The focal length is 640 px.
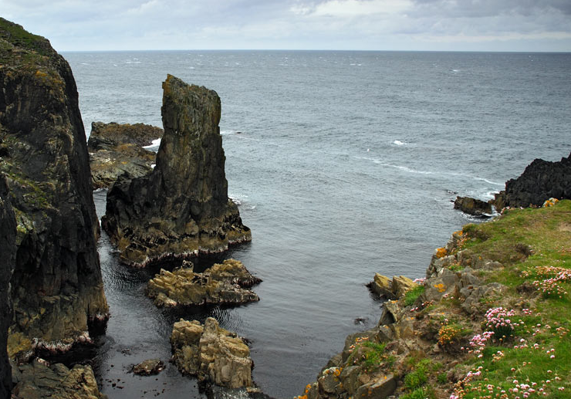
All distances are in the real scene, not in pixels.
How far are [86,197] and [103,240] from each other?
17389mm

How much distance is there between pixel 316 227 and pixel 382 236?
797 centimetres

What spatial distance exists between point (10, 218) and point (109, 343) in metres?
18.8

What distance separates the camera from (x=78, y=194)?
49283mm

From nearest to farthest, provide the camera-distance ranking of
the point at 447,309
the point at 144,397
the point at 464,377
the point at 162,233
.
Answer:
the point at 464,377, the point at 447,309, the point at 144,397, the point at 162,233

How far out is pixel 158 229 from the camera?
68.2 m

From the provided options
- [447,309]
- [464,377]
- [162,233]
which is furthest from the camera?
[162,233]

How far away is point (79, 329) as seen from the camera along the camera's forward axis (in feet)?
157

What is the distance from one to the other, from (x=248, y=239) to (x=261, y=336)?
2279 centimetres

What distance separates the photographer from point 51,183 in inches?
1791

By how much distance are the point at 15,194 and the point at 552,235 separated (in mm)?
33559

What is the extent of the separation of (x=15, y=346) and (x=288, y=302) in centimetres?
2368

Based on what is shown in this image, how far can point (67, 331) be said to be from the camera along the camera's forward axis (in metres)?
46.8

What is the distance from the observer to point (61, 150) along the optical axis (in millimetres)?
46723

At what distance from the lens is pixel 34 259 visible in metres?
43.7

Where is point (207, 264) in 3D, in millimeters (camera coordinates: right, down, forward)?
(-8229, 6802, 66714)

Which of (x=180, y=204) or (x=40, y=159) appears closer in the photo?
(x=40, y=159)

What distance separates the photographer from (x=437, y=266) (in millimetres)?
33634

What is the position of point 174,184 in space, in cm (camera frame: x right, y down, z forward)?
(-1246, -172, 7061)

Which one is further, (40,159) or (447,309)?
(40,159)

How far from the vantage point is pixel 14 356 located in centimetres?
4202

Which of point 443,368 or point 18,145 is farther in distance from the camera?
point 18,145

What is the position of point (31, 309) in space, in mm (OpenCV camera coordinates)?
(-18016, 7833, 44425)
